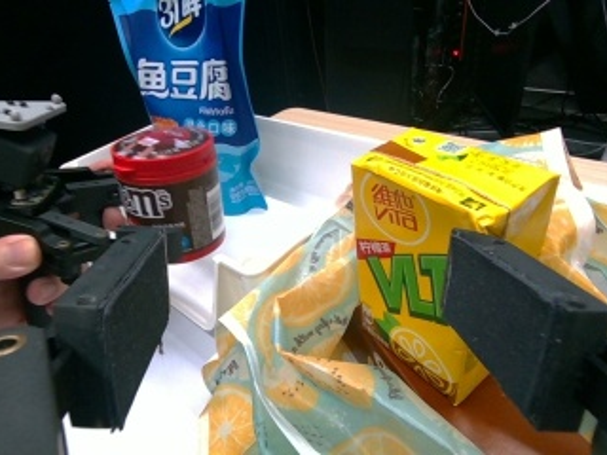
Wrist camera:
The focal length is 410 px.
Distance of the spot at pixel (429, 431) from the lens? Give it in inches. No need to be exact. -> Roughly 6in
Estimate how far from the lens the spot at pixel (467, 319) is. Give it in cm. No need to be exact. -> Roughly 9cm
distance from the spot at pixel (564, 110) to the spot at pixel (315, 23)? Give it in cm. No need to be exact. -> Roughly 123cm
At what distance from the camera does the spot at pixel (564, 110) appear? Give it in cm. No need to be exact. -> Roughly 195cm
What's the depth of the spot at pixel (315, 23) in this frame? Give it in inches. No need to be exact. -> Roughly 59in
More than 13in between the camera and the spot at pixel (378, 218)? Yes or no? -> No
